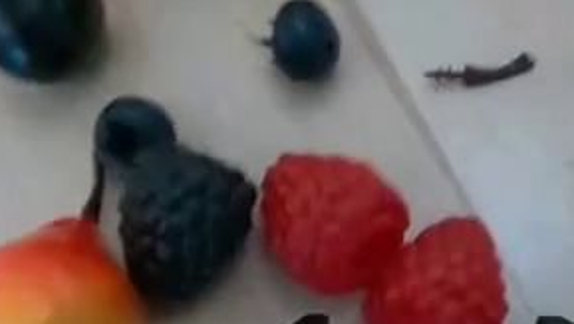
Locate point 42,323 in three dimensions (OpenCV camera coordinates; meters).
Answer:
(-0.035, 0.024, 0.097)

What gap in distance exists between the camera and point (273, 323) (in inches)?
4.63

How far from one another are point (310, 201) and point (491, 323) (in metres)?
0.036

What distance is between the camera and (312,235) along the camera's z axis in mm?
106

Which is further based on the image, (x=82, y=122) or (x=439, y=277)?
(x=82, y=122)

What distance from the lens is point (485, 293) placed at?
0.101 m

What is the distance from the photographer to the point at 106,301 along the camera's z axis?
0.102 m

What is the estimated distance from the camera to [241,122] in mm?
133

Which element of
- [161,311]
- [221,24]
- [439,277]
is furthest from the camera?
[221,24]

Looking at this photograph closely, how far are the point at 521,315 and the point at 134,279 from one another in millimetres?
69

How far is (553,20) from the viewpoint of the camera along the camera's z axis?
0.133 m

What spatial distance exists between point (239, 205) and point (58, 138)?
46 mm

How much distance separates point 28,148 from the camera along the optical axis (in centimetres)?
13.6

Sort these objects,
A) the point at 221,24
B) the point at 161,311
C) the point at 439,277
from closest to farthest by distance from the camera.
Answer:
the point at 439,277 → the point at 161,311 → the point at 221,24

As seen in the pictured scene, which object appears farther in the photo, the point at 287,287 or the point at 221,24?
the point at 221,24

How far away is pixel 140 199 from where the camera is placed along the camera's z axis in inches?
4.33

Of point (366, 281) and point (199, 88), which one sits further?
point (199, 88)

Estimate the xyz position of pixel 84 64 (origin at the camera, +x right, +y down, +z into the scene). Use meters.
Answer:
(-0.041, -0.019, 0.141)

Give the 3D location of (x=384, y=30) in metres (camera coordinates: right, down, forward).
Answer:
(0.021, -0.027, 0.137)

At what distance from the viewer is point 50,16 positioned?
5.00 inches

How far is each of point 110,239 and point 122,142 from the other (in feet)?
0.061

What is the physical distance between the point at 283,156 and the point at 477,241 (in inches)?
1.48
